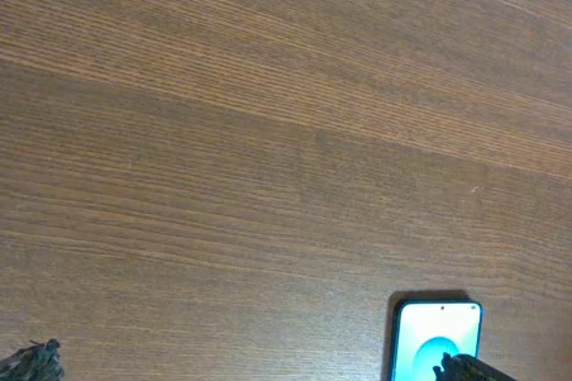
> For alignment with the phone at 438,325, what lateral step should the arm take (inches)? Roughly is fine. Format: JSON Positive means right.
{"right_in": 6}
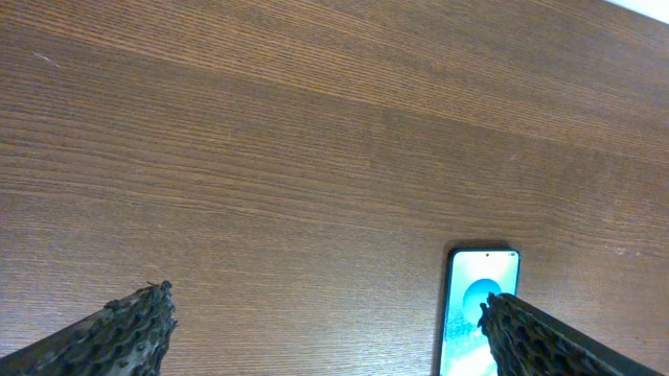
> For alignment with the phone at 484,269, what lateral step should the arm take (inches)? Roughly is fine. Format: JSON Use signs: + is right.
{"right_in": 6}
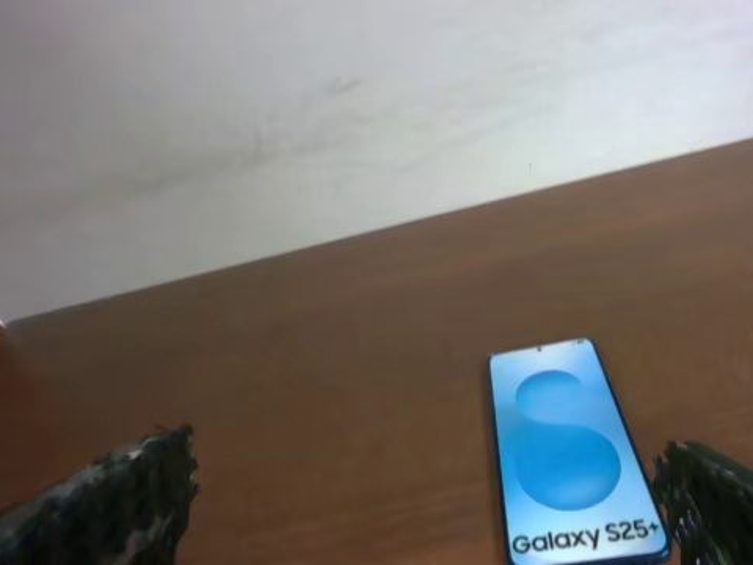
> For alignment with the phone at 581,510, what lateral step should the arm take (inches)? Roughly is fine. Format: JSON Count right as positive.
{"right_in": 3}
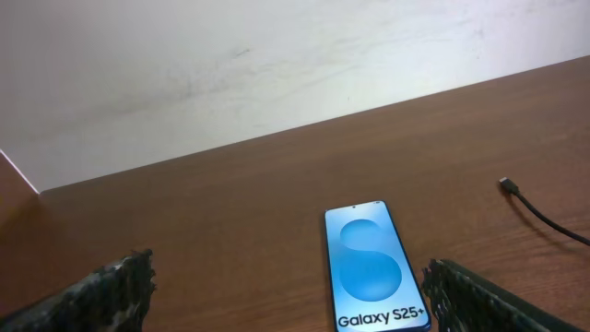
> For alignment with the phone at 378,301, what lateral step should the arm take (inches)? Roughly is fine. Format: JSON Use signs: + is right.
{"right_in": 3}
